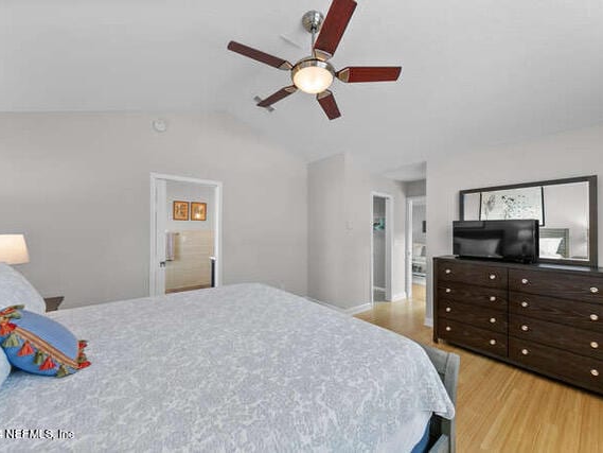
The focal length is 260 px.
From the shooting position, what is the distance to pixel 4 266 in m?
1.45

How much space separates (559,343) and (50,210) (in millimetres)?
4760

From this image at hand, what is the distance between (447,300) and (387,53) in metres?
2.51

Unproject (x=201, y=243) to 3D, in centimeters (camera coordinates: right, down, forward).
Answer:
(-200, 34, 525)

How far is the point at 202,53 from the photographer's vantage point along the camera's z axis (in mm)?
2321

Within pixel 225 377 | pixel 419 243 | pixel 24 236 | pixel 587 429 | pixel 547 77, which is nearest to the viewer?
pixel 225 377

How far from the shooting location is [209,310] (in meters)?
1.74

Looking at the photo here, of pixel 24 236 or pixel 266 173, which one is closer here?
pixel 24 236

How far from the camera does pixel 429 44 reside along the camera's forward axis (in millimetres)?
1996

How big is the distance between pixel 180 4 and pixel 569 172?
11.5 feet

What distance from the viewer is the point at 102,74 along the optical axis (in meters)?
2.30

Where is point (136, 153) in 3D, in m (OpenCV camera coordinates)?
(-1.90, -0.84, 3.01)

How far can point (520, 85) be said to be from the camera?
2.13m

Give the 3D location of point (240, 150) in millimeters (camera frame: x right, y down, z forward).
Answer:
(-891, -1106, 3783)

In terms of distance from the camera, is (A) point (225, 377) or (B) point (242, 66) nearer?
(A) point (225, 377)

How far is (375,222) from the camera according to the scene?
506cm

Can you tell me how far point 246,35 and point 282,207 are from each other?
241cm

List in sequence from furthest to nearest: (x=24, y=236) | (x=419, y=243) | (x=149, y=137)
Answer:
(x=419, y=243) > (x=149, y=137) > (x=24, y=236)

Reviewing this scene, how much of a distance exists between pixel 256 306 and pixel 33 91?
8.87 ft

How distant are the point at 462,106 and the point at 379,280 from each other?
137 inches

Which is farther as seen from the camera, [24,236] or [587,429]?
[24,236]

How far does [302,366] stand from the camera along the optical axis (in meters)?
1.05

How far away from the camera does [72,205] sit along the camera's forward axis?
2686 millimetres
